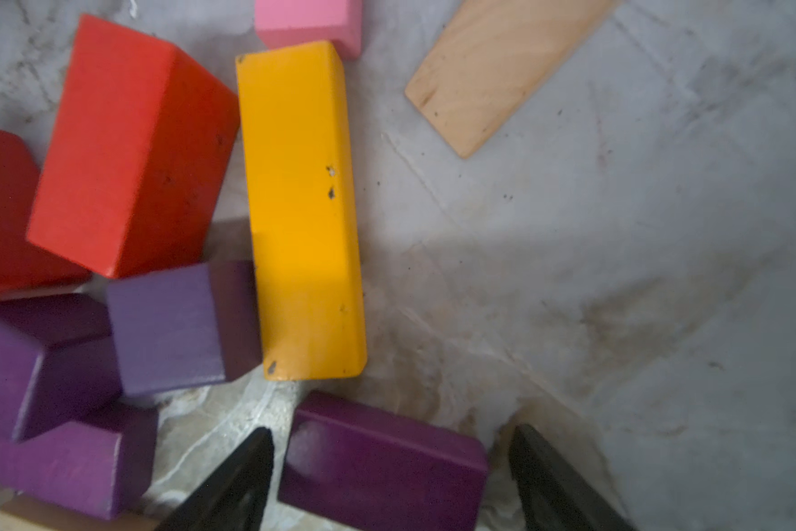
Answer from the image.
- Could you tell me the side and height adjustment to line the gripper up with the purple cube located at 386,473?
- 0.3 cm left / 0.2 cm down
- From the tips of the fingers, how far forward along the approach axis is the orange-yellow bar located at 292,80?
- 3.6 cm
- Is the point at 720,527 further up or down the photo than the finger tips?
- down
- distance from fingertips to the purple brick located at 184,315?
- 6.9 cm
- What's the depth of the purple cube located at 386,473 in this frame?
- 8.9 cm
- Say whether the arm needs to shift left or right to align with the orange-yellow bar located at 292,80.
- left
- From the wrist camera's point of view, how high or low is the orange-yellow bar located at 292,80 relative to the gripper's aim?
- 9.4 cm up
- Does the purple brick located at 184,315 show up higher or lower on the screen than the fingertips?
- higher
